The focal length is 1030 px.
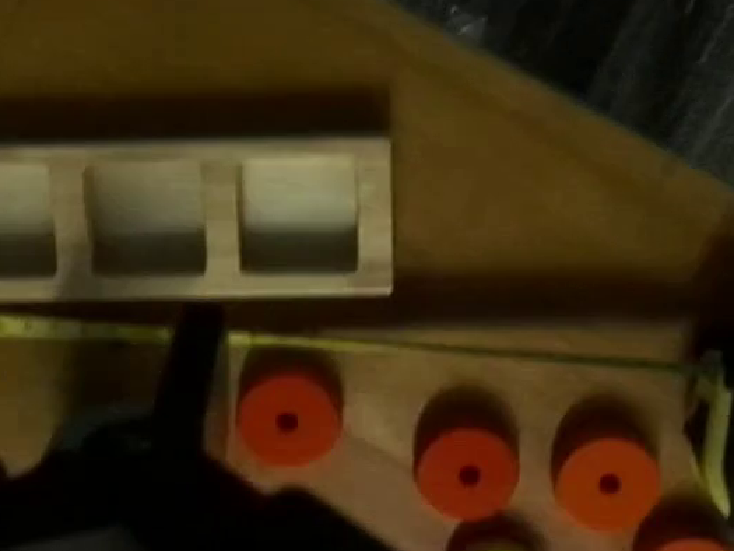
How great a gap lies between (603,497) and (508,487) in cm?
3.2

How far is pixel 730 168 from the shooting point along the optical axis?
1208mm

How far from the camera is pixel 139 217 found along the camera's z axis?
1.118 ft

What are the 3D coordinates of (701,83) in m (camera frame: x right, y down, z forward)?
(0.381, -0.222, 1.185)

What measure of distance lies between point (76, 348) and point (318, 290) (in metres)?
0.090

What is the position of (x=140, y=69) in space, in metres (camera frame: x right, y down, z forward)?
(-0.075, -0.069, 0.333)

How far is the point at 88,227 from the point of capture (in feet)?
1.110

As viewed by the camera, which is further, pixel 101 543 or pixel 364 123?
pixel 364 123

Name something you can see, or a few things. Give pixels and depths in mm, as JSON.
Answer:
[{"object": "wooden tray", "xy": [73, 210], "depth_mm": 335}, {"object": "table", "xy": [84, 35], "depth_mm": 330}]

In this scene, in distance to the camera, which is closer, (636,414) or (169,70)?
(169,70)

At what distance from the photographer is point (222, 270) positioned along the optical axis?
0.339m

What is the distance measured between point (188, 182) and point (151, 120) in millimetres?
25

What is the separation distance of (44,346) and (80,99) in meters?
0.088

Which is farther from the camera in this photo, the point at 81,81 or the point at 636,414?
the point at 636,414

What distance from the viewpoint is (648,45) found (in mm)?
1176

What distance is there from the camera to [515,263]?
1.147 ft

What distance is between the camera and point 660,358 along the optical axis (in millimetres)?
358

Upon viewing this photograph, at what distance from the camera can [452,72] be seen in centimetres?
33.2
